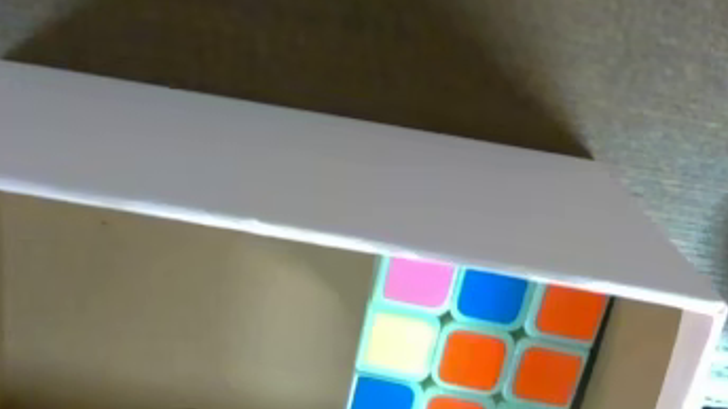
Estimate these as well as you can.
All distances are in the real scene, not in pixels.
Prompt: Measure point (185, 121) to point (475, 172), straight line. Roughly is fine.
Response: ~3 in.

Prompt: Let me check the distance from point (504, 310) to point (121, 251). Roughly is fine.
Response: ~5 in.

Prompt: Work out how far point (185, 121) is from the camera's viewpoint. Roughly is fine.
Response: ~7 in.

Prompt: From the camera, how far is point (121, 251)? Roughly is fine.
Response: ~9 in.

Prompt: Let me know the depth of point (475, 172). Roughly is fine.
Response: ~6 in.

